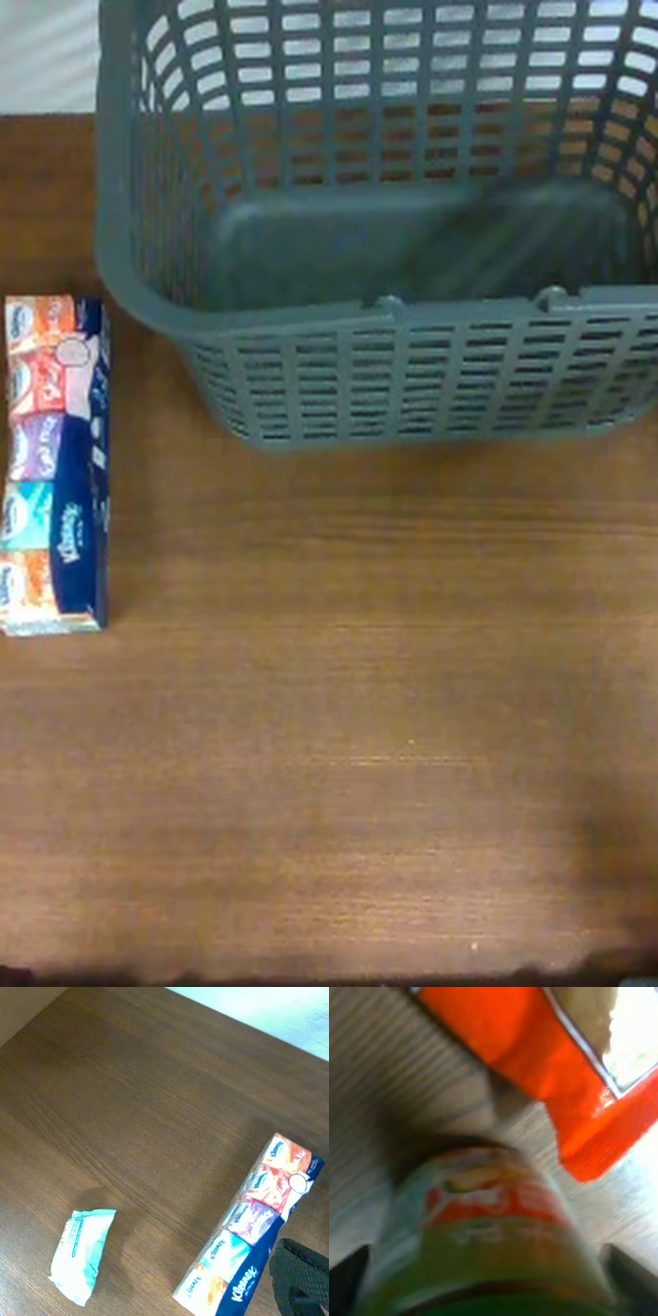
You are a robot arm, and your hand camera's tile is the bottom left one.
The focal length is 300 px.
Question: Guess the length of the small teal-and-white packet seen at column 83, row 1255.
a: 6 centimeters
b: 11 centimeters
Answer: b: 11 centimeters

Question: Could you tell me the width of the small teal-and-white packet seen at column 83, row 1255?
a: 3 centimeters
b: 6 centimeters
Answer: b: 6 centimeters

